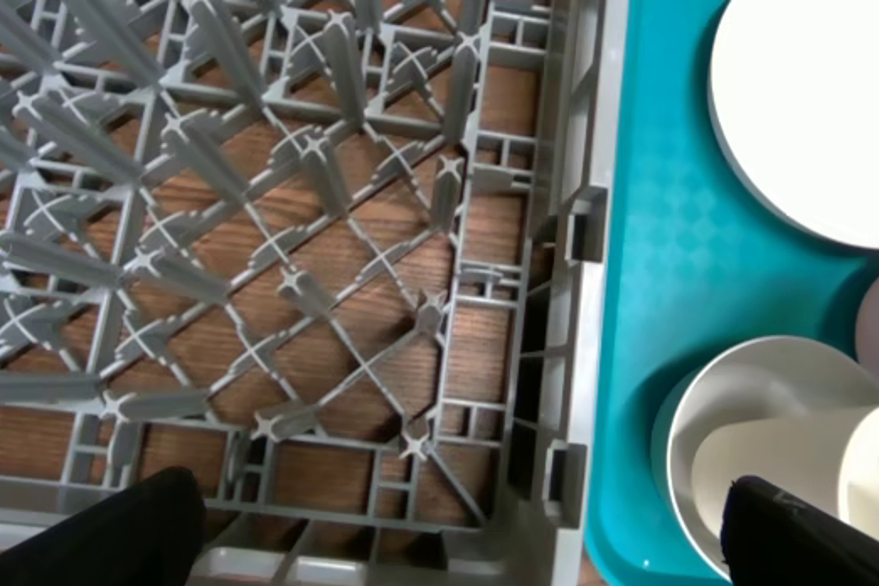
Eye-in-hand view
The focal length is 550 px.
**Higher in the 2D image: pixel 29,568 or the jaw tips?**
the jaw tips

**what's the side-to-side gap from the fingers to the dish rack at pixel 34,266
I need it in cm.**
left by 16.6 cm

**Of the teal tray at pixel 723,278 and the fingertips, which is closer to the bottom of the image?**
the fingertips

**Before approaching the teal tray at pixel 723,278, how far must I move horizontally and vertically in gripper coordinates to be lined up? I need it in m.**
right by 0.147 m, down by 0.051 m

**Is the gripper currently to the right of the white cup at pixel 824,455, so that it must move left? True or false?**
false

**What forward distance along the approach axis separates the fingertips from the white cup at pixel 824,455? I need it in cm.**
roughly 9.2 cm

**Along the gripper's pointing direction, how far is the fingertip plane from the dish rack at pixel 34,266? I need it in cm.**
roughly 12.4 cm

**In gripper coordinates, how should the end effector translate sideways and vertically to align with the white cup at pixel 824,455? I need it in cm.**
right by 13.9 cm, down by 7.2 cm

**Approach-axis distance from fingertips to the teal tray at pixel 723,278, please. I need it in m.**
roughly 0.215 m

